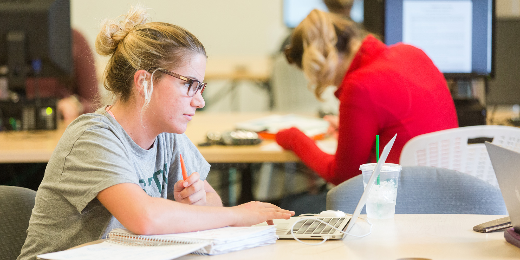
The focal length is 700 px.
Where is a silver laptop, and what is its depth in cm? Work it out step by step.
Location: (336, 221)
Opposite edges: (279, 237), (396, 136)
Span in the image = √((396 - 279)² + (237 - 136)²) = 155 px
Physical span ≈ 25.3 cm
Distance from the camera = focal length · physical span / span in the image = 700 · 25.3 / 155 = 114.3 cm
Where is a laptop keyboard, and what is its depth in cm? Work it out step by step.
Location: (316, 226)
Opposite edges: (287, 232), (344, 219)
Span in the image = √((344 - 287)² + (232 - 219)²) = 58 px
Physical span ≈ 9.8 cm
Distance from the camera = focal length · physical span / span in the image = 700 · 9.8 / 58 = 118.3 cm
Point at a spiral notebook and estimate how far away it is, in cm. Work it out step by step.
Location: (203, 236)
Opposite edges: (108, 239), (276, 238)
Span in the image = √((276 - 108)² + (239 - 238)²) = 168 px
Physical span ≈ 26.0 cm
Distance from the camera = focal length · physical span / span in the image = 700 · 26.0 / 168 = 108.3 cm
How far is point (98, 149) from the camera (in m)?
1.165
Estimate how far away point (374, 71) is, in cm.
165.5
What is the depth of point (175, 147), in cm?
143.4
